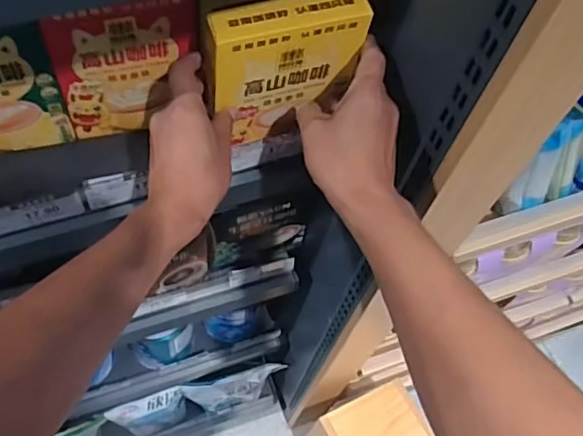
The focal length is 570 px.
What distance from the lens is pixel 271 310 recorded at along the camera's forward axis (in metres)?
1.152

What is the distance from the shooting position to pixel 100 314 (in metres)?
0.354

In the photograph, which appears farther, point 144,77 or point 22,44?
point 144,77

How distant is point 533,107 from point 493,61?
0.169 feet

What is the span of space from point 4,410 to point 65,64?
0.315 m

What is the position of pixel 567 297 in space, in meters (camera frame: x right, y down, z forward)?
(0.542, 0.161, 1.197)

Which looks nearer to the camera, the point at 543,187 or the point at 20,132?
the point at 20,132

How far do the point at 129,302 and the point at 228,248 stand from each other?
415 mm

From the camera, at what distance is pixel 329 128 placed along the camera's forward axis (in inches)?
17.65

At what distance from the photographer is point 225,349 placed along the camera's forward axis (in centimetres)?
105.9

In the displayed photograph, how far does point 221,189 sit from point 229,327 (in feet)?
2.114

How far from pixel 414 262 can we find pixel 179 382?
82.2 cm

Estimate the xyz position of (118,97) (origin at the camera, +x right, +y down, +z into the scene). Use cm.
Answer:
(-16.8, -11.8, 54.2)

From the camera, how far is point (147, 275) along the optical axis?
0.390 m

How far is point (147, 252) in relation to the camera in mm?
389

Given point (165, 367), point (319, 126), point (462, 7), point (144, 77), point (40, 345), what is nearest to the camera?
point (40, 345)

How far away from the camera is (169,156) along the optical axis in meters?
0.434

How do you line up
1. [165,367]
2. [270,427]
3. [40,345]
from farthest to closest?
[270,427] → [165,367] → [40,345]

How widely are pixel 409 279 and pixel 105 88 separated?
33.0cm

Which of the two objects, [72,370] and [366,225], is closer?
[72,370]

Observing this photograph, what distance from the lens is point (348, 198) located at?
432 millimetres

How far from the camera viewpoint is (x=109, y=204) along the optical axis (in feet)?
1.754

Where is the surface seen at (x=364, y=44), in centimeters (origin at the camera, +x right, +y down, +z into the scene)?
(5.8, -14.4, 49.3)
